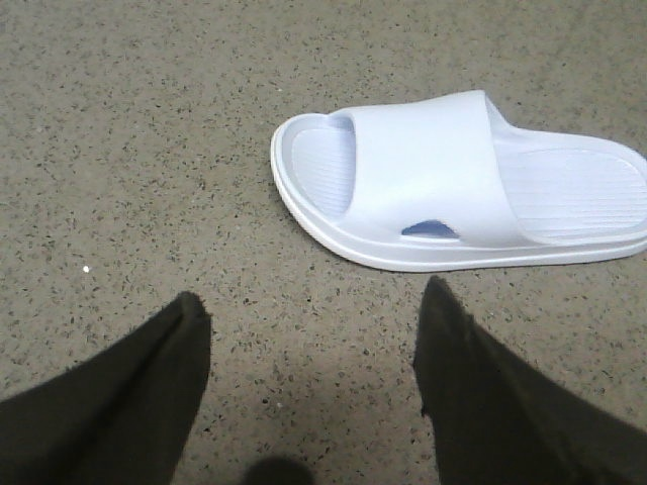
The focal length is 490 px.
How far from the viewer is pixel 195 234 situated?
11.16 inches

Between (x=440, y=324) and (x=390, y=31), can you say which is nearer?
(x=440, y=324)

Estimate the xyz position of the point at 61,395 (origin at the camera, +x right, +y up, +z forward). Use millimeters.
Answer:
(-38, -25, 72)

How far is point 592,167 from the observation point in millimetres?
307

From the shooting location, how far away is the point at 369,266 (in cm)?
28.4

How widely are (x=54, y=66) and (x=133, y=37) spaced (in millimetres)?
58

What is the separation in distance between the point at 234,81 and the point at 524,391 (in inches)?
12.43

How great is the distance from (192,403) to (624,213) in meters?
0.282

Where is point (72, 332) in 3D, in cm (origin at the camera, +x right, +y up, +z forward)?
(-12.5, -5.6, 24.8)

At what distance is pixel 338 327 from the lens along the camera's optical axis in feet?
0.860

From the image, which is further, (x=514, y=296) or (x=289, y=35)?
(x=289, y=35)

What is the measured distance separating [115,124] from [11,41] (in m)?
0.112

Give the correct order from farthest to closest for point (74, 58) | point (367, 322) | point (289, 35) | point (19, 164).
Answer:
point (289, 35), point (74, 58), point (19, 164), point (367, 322)

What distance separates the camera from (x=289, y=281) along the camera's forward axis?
27.4cm

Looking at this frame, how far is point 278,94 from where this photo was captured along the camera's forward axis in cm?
34.9

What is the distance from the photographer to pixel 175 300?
4.31 inches

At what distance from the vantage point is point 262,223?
29.2cm

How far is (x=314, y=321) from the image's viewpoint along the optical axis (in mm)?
263

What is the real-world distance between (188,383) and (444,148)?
0.202 metres

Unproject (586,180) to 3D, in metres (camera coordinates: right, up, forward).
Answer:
(0.159, 0.024, 0.303)

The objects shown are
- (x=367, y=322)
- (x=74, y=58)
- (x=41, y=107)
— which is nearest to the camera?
(x=367, y=322)

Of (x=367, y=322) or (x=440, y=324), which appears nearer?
(x=440, y=324)

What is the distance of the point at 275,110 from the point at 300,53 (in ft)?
0.205
